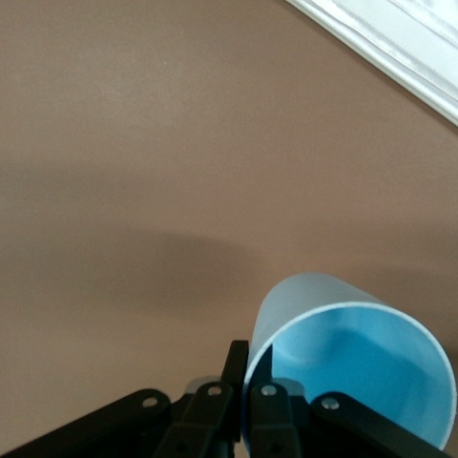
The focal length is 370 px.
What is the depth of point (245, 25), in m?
0.290
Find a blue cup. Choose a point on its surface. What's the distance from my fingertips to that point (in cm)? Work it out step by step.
Where the fingertips would meet: pixel (250, 372), depth ≈ 16.4 cm
Blue cup: pixel (338, 341), depth ≈ 20.9 cm
Forward = object depth − fingertip depth = 20.9 − 16.4 = 4.5 cm
Right of the fingertips ≈ 4.7 cm
Down from the fingertips ≈ -0.1 cm
Total distance = √(forward² + right² + down²) = √(4.5² + 4.7² + (-0.1)²) = 6.5 cm
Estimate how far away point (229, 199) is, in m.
0.316
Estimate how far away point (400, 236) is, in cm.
32.4
